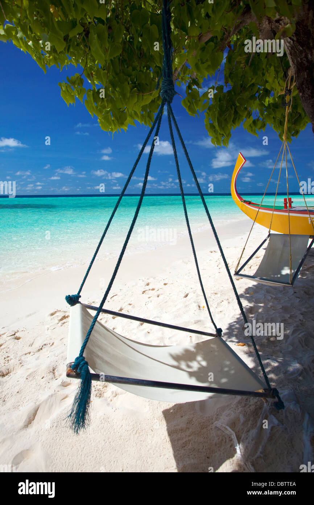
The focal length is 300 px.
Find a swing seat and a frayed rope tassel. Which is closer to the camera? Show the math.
Swing seat: at (159, 362), depth ~ 139.8 cm
Frayed rope tassel: at (81, 396), depth ~ 90.5 cm
Depths: 90.5 < 139.8
Closer: frayed rope tassel
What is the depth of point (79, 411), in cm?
91.3
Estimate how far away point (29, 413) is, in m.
1.35
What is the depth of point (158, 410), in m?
1.38
